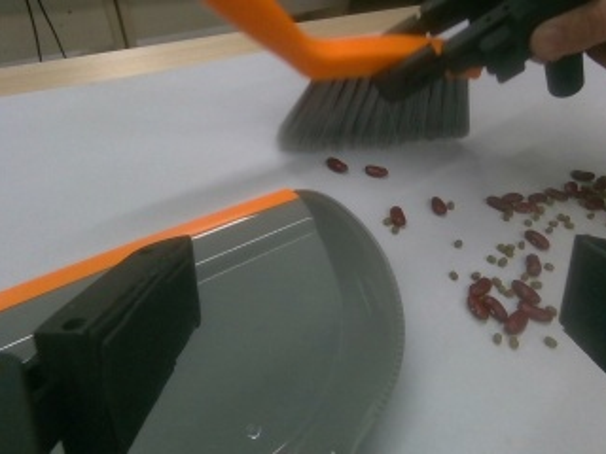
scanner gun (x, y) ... scanner gun not found
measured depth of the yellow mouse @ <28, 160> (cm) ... no yellow mouse visible
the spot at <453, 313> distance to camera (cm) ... 20.2
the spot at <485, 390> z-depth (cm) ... 17.4
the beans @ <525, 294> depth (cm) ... 21.0
